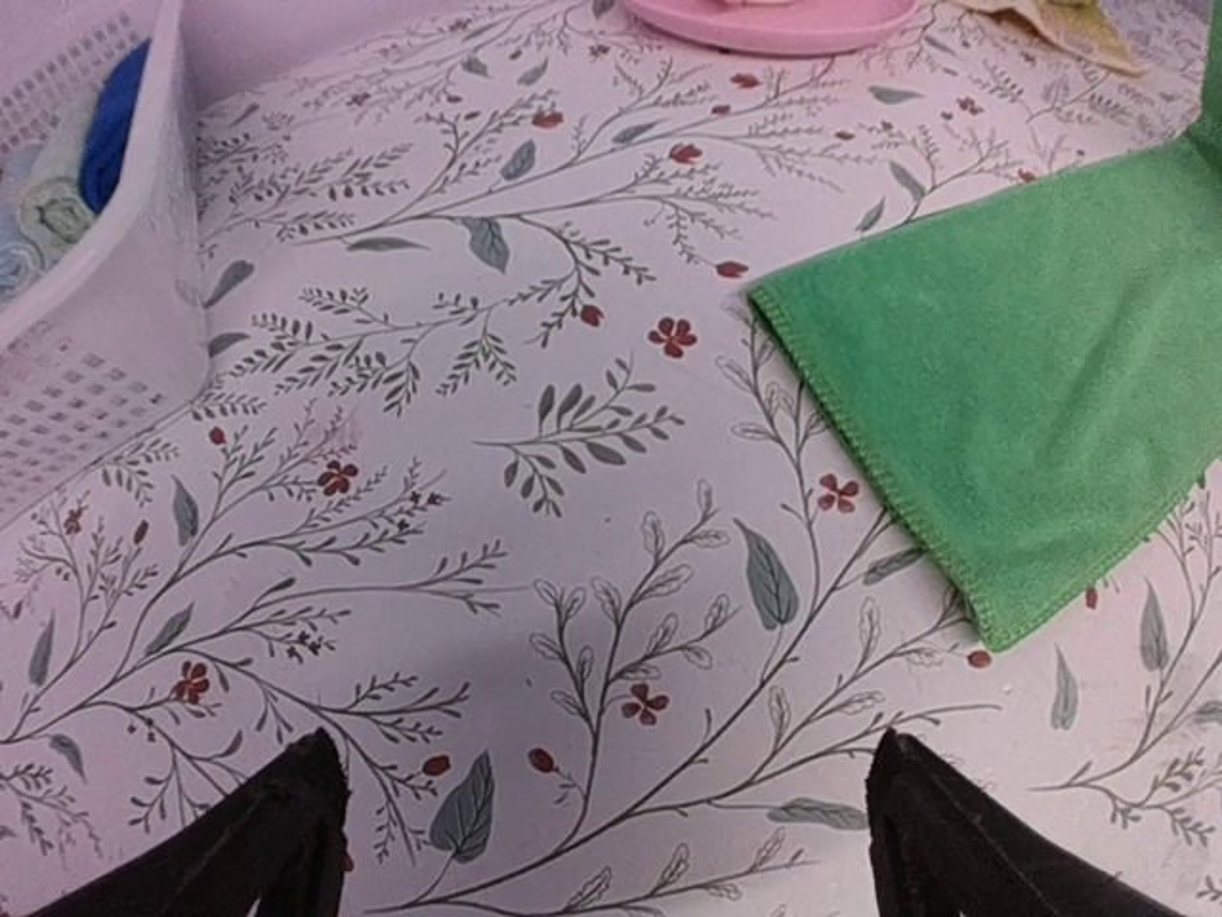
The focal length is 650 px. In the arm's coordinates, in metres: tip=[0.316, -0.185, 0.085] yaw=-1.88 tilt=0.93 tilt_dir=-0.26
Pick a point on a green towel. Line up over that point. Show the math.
Green towel: at (1012, 354)
Going straight down, the gripper lands at: (627, 772)
Offset right in the picture ≈ 0.145 m
Offset up in the picture ≈ 0.128 m
Picture right, in the arm's axes = (cos(yaw), sin(yaw)) = (cos(-1.88), sin(-1.88)) = (-0.304, -0.953)
Picture up, in the arm's axes = (-sin(yaw), cos(yaw)) = (0.953, -0.304)
Move = offset right · picture right + offset up · picture up = 0.145 · (-0.304, -0.953) + 0.128 · (0.953, -0.304) = (0.078, -0.177) m
New position = tip + move = (0.316, -0.185) + (0.078, -0.177) = (0.394, -0.362) m
Distance to move = √(0.078² + (-0.177)²) = 0.193 m
Already lined up (within 0.02 m)? 0.193 ≥ 0.02, so no
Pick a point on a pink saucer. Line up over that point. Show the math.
Pink saucer: at (837, 37)
Going straight down, the gripper lands at: (627, 772)
Offset right in the picture ≈ 0.119 m
Offset up in the picture ≈ 0.325 m
Picture right, in the arm's axes = (cos(yaw), sin(yaw)) = (cos(-1.88), sin(-1.88)) = (-0.304, -0.953)
Picture up, in the arm's axes = (-sin(yaw), cos(yaw)) = (0.953, -0.304)
Move = offset right · picture right + offset up · picture up = 0.119 · (-0.304, -0.953) + 0.325 · (0.953, -0.304) = (0.274, -0.212) m
New position = tip + move = (0.316, -0.185) + (0.274, -0.212) = (0.590, -0.397) m
Distance to move = √(0.274² + (-0.212)²) = 0.346 m
Already lined up (within 0.02 m)? 0.346 ≥ 0.02, so no
